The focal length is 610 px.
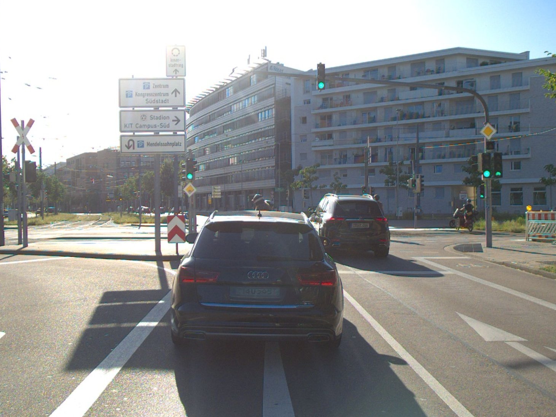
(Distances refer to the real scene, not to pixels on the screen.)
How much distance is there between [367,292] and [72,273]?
7.03 metres

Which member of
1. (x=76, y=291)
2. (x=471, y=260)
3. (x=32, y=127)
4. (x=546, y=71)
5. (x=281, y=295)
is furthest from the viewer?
(x=32, y=127)

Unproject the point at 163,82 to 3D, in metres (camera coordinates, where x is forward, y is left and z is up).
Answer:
(18.43, 3.44, 3.62)

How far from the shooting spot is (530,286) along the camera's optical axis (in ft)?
39.2

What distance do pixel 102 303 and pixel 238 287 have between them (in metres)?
4.51

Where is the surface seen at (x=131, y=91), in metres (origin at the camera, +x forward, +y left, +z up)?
(18.41, 4.42, 3.36)

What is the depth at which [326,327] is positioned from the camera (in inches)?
237

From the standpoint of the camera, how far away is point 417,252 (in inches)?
751

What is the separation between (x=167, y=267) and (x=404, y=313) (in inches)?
290

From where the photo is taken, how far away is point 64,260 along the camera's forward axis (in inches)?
696

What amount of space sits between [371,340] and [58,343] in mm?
3552

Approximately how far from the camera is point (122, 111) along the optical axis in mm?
18419

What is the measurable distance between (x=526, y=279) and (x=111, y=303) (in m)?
8.44

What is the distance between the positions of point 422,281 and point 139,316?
20.3 ft

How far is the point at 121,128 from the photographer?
18397 millimetres

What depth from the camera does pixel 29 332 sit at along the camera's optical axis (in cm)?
758

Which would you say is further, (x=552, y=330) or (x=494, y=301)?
(x=494, y=301)

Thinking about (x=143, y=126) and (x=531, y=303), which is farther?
(x=143, y=126)

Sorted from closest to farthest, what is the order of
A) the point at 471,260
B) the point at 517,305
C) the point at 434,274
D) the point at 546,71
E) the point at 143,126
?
the point at 517,305 < the point at 546,71 < the point at 434,274 < the point at 471,260 < the point at 143,126

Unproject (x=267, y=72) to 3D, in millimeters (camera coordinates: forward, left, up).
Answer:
(20496, 359, 4343)

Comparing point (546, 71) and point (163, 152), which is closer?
point (546, 71)

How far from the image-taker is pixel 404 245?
22105 mm

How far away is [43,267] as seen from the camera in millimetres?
15460
